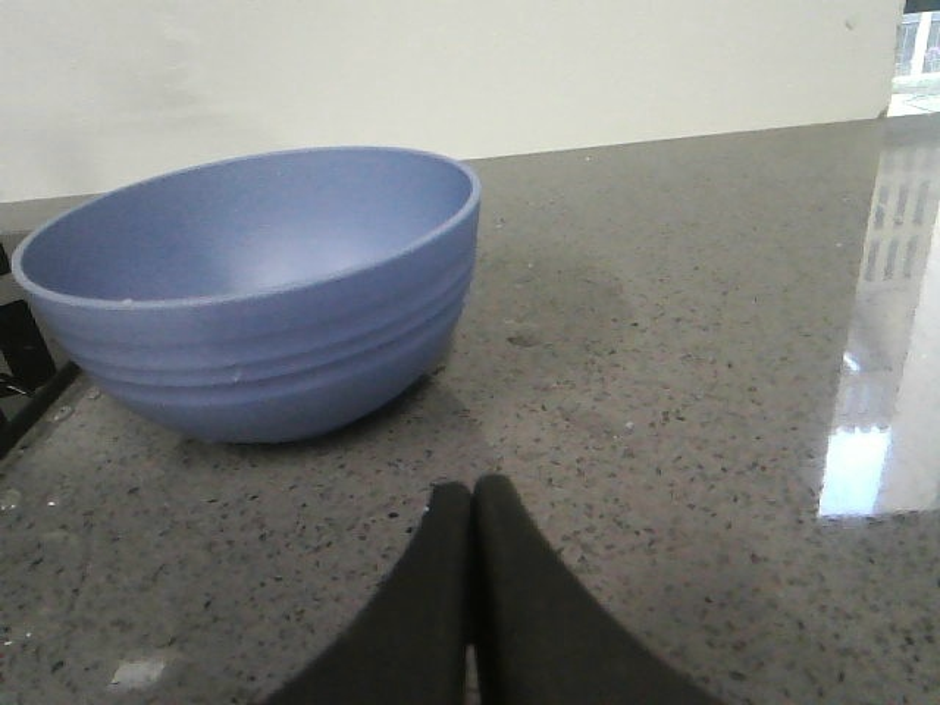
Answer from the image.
10 in: is the periwinkle bowl at (253, 300) wider than that? (Y/N)
N
